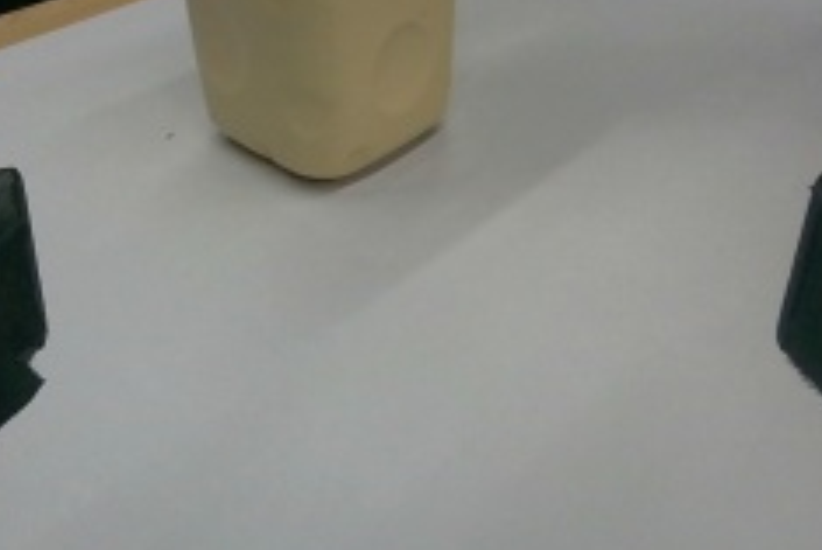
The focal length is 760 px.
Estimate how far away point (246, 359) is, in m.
0.224
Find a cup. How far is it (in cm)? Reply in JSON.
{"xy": [323, 1], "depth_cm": 24.0}
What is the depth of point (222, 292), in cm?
24.8
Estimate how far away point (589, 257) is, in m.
0.256
